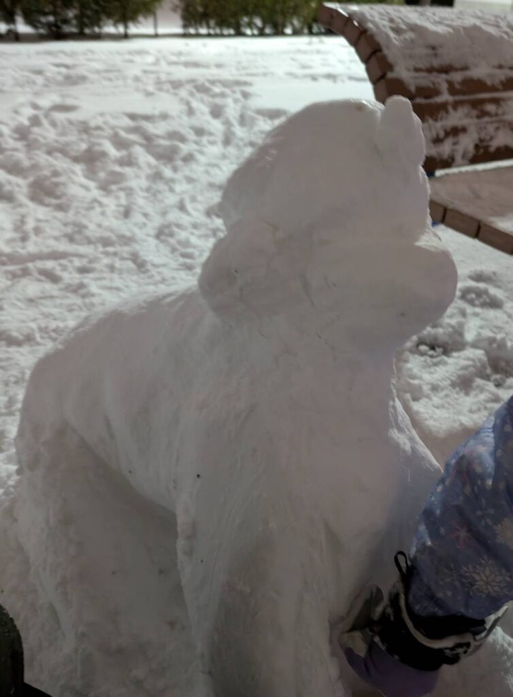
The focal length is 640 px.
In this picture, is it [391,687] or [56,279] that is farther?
[56,279]

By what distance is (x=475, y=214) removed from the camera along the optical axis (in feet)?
5.69

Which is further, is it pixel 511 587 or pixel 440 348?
pixel 440 348

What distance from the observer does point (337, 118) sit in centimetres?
67

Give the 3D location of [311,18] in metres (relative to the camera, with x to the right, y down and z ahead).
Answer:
(0.59, -3.58, 6.90)

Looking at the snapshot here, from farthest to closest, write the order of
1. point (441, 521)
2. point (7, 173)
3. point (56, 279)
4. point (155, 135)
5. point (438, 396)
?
1. point (155, 135)
2. point (7, 173)
3. point (56, 279)
4. point (438, 396)
5. point (441, 521)

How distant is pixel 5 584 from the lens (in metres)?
1.11

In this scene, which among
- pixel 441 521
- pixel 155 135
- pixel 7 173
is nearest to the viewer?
pixel 441 521

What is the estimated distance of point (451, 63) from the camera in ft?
7.00

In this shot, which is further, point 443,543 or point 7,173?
point 7,173

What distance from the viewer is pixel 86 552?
942 mm

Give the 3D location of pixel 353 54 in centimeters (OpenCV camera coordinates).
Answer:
(87, -264, 572)

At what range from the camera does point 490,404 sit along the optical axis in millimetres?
1724

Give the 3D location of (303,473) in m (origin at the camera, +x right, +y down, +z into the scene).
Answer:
(0.05, 0.14, 0.69)

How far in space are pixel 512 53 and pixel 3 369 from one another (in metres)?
1.98

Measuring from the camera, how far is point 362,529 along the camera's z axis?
0.70 m

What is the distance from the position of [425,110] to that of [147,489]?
1638 mm

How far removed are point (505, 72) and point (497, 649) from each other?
199 centimetres

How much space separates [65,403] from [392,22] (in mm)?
1773

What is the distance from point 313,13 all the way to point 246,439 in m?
7.16

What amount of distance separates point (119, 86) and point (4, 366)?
277 cm

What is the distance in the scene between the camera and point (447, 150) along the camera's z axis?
209 centimetres

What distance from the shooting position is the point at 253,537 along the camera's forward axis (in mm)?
692
